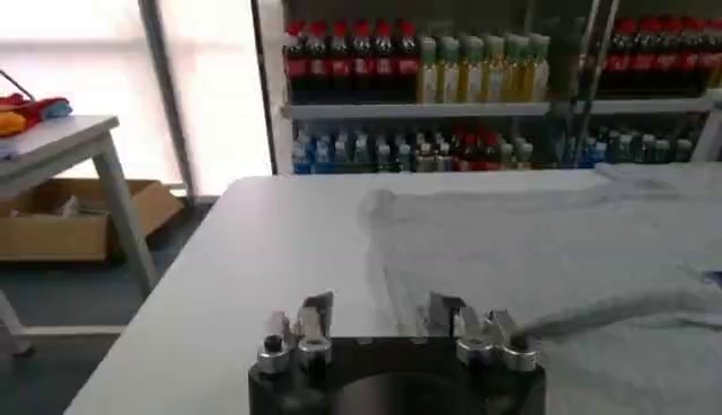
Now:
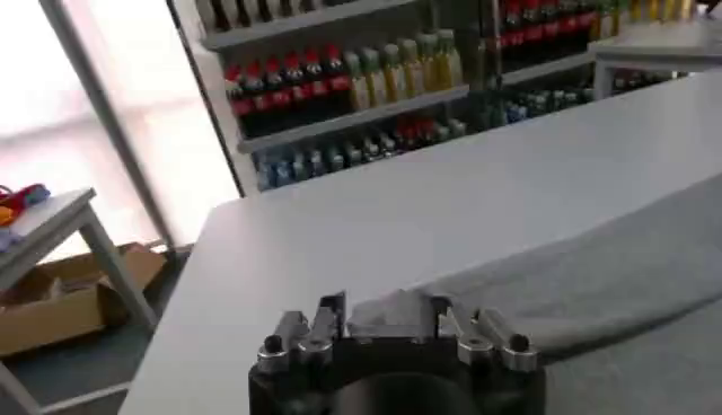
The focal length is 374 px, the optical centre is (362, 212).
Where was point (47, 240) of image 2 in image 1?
[53, 162]
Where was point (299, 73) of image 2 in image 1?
[366, 45]
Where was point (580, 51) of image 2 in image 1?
[692, 95]
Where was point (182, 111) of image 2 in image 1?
[232, 56]
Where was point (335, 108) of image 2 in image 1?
[397, 94]
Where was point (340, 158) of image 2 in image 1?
[386, 149]
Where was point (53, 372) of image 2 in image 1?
[46, 290]
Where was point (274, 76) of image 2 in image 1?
[339, 41]
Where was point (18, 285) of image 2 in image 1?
[35, 194]
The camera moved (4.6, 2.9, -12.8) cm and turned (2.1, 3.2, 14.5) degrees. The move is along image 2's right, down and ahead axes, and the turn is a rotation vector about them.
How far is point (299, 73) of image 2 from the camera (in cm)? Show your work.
Same point in image 1: (366, 45)
Lens distortion: small
Corrected for the turn = (366, 45) rotated by (-2.1, -3.2, -14.5) degrees = (306, 67)
Parallax in x = 306 − 299 = 7 px, too small to triangulate
Estimated depth ≈ 130.5 cm
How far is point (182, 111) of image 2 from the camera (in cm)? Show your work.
Same point in image 1: (232, 56)
Lens distortion: small
Corrected for the turn = (232, 56) rotated by (-2.1, -3.2, -14.5) degrees = (176, 109)
Parallax in x = 176 − 182 = -6 px, too small to triangulate
Estimated depth ≈ 187.2 cm
